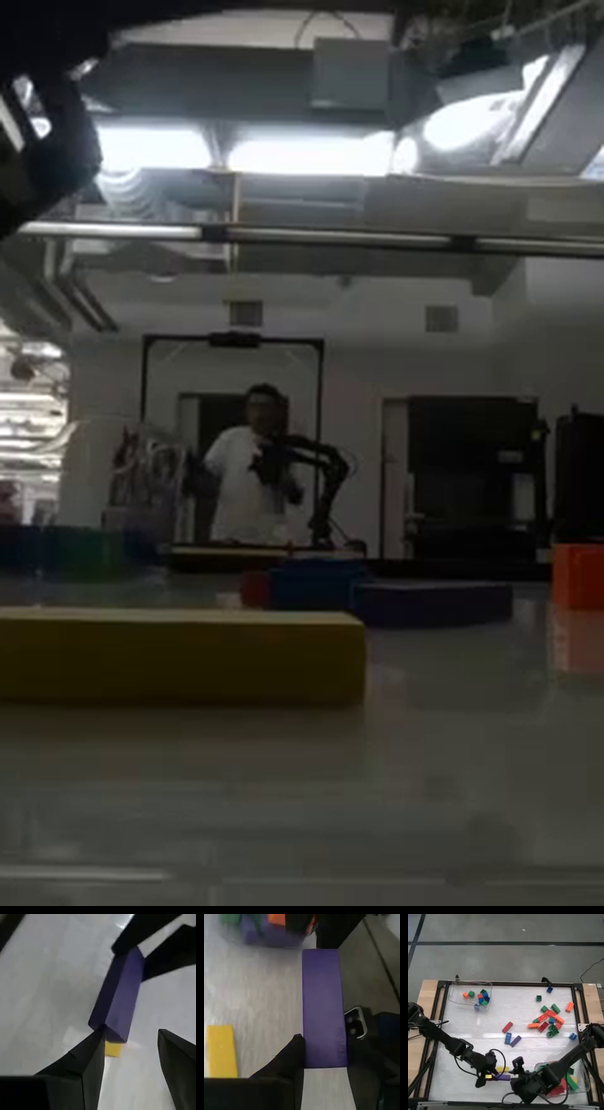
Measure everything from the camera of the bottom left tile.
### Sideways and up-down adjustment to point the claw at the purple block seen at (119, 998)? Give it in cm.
0.5 cm left, 1.9 cm up

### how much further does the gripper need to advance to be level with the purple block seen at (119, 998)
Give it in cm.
1.9 cm

